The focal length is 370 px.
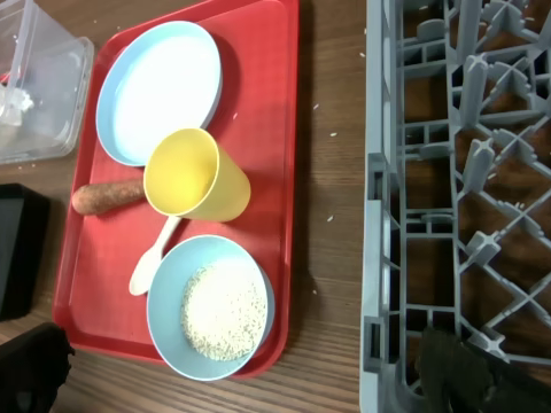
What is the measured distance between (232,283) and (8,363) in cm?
27.6

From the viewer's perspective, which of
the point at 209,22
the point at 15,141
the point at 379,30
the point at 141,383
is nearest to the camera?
the point at 379,30

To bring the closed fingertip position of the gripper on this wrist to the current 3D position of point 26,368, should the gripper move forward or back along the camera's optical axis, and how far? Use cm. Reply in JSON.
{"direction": "back", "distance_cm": 2.1}

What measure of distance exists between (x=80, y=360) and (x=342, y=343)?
0.992 ft

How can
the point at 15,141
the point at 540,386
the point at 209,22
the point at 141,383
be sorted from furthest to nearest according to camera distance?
the point at 15,141
the point at 209,22
the point at 141,383
the point at 540,386

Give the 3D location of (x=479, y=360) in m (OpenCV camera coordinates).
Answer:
(0.040, 0.030, 0.076)

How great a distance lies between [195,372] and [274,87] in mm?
280

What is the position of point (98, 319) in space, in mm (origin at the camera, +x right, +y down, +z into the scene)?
(-203, 129, 407)

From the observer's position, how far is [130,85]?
468 millimetres

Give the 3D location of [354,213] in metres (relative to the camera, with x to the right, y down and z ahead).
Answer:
(0.066, 0.006, 0.327)

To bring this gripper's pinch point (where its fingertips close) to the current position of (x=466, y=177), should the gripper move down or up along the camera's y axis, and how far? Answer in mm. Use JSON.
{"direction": "up", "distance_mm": 54}

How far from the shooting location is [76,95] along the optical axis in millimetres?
508

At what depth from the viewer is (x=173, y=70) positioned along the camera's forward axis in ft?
1.45

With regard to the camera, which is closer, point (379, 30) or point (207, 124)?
point (379, 30)

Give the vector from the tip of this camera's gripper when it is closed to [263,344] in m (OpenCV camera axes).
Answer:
(-0.002, 0.085, 0.229)

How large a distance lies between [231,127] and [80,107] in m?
0.26

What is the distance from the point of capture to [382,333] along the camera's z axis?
0.737 feet

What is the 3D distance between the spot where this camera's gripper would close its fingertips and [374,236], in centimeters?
14.0

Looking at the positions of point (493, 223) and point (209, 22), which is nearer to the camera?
point (493, 223)

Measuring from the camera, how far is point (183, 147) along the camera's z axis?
0.32 meters

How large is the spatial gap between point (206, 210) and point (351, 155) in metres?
0.14

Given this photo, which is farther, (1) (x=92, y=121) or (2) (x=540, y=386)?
(1) (x=92, y=121)

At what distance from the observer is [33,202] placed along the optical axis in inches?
18.16

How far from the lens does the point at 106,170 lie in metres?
0.46

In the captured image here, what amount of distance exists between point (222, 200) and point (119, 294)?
0.618ft

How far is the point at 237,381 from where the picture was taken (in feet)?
1.09

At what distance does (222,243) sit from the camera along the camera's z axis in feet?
1.06
